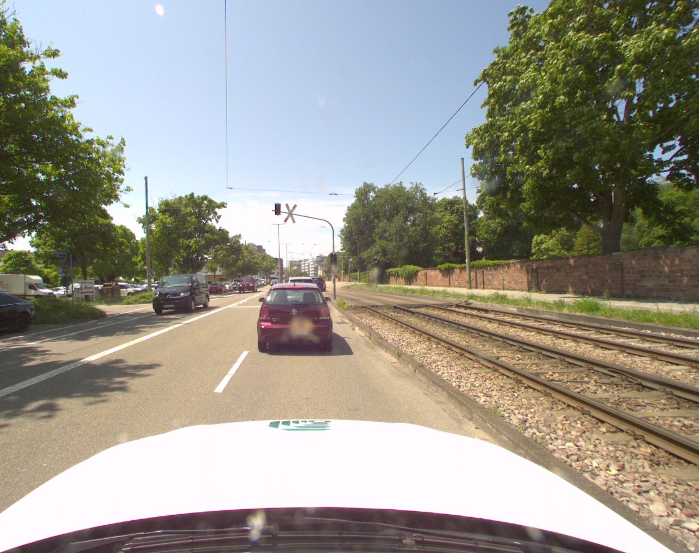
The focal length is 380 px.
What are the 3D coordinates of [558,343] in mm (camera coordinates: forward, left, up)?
(9088, -4420, -1431)

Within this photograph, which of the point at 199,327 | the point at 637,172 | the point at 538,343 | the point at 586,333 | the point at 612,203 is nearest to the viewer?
the point at 538,343

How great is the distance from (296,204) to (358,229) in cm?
4340

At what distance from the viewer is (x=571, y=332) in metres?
10.9

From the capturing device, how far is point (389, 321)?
13526mm

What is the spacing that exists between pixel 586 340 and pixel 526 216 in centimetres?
1595

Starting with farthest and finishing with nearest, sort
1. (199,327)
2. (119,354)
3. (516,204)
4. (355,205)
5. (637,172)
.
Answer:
(355,205) > (516,204) > (637,172) > (199,327) > (119,354)

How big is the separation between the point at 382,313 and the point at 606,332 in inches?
329

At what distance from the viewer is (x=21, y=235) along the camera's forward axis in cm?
1571

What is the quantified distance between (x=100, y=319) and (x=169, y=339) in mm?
10485

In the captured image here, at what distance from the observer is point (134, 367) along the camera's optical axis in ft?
20.5

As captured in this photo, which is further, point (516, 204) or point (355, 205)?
point (355, 205)

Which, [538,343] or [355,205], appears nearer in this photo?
[538,343]

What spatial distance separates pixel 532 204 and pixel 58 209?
1004 inches

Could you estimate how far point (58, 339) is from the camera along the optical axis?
989 centimetres

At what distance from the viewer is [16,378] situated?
540 centimetres

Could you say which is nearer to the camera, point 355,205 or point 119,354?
point 119,354

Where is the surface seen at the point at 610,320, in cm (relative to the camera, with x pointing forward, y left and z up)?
(1176, -703, -120)

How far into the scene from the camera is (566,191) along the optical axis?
2070 cm

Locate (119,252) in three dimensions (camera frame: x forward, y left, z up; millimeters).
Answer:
(34255, 22542, 2327)

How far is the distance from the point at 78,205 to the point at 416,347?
17.3 meters

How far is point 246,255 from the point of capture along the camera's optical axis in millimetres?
75263

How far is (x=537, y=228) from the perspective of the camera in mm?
23210
